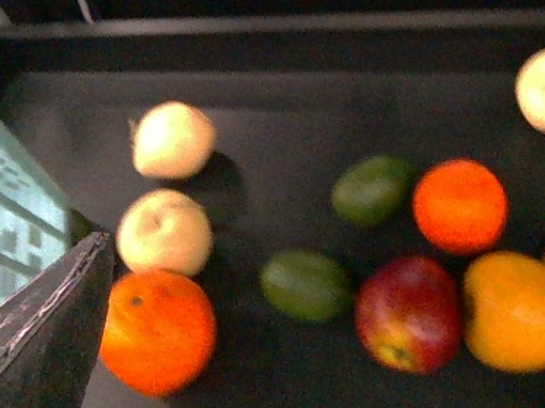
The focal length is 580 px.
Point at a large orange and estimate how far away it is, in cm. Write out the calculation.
Position in the image: (159, 331)
Opposite edges: (148, 396), (171, 272)
Span in pixels = sqrt((171 - 148)^2 + (396 - 272)^2) = 126 px
Physical span: about 9.5 cm
Depth = focal length * physical span / span in pixels = 580 * 9.5 / 126 = 43.7 cm
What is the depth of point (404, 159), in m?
0.597
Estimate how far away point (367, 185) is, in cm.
53.1
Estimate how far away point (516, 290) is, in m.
0.414
